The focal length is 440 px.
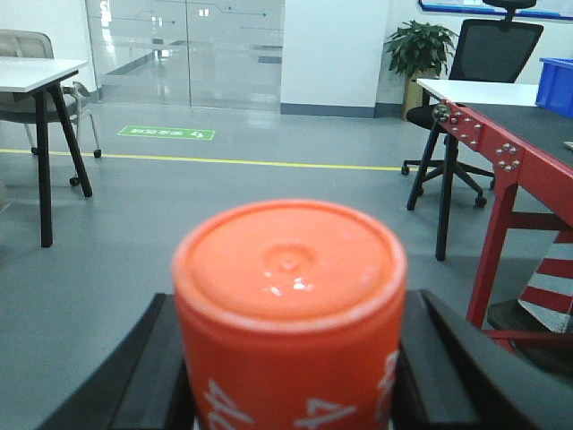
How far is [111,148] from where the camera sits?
323.4cm

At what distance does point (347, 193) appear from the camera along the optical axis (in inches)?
107.53

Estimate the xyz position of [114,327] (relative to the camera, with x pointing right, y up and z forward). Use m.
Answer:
(-0.611, -0.452, 1.569)

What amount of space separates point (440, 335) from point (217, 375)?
4.6cm

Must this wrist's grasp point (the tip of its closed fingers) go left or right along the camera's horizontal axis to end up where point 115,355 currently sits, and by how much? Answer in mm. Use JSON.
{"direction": "left", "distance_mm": 32}

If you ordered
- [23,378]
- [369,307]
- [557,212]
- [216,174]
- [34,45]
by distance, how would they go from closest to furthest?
[369,307] → [557,212] → [23,378] → [34,45] → [216,174]

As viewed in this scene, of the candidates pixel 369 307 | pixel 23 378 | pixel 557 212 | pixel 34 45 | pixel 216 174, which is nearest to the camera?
pixel 369 307

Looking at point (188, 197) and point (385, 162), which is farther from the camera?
point (385, 162)

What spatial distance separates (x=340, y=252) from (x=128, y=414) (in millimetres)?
44

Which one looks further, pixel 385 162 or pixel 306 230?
pixel 385 162

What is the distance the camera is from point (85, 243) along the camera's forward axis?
2059mm

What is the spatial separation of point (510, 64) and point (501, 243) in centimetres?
192.8

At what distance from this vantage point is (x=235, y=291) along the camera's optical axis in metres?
0.072

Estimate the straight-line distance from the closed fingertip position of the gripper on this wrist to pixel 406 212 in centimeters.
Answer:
250.1

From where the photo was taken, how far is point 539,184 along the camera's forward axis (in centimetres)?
107.2

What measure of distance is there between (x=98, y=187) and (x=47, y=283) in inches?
36.93

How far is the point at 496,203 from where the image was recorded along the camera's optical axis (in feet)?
4.124

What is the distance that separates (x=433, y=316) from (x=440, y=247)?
2109 millimetres

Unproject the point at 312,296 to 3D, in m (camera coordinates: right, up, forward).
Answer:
(0.004, -0.016, 0.071)

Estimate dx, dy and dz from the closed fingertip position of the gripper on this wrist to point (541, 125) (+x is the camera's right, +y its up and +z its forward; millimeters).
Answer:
(759, 251, 1214)

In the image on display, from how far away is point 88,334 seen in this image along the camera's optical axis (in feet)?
5.026

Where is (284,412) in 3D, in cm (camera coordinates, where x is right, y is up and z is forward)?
(-0.1, -3.6, 7.5)

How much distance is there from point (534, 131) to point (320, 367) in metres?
1.420

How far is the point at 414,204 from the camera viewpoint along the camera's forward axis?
2.556 metres

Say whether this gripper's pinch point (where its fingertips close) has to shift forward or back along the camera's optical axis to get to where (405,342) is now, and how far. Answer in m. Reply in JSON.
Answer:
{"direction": "back", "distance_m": 0.034}

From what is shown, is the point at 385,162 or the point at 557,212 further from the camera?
the point at 385,162

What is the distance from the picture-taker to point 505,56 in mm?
2798
